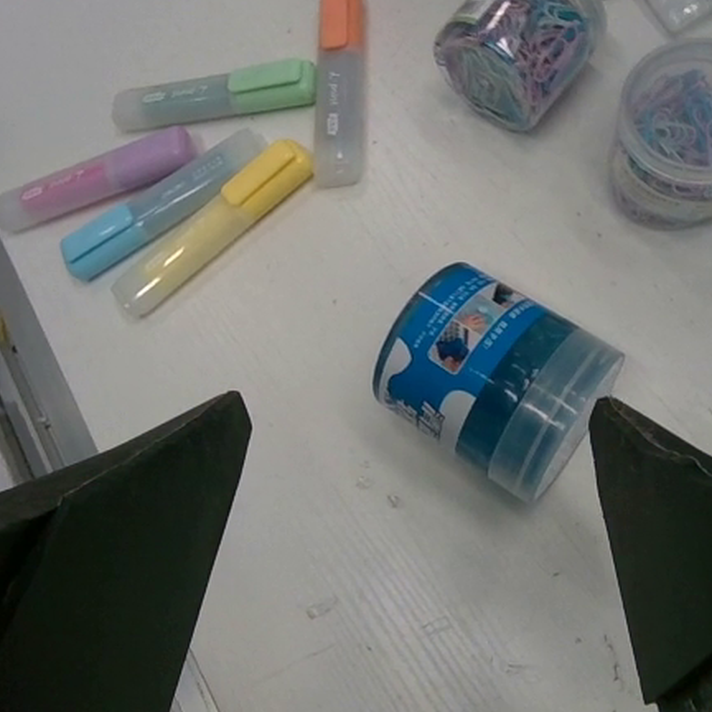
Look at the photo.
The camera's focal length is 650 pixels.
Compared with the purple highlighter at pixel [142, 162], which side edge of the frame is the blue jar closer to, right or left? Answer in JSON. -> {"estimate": "right"}
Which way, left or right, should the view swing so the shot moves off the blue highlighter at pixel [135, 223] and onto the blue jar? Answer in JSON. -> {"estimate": "right"}
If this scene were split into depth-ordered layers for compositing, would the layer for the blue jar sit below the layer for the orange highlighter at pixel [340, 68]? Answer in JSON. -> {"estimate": "no"}
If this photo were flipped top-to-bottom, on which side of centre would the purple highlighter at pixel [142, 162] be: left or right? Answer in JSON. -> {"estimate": "left"}
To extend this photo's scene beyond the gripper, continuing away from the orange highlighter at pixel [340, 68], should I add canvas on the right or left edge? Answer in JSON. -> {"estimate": "right"}
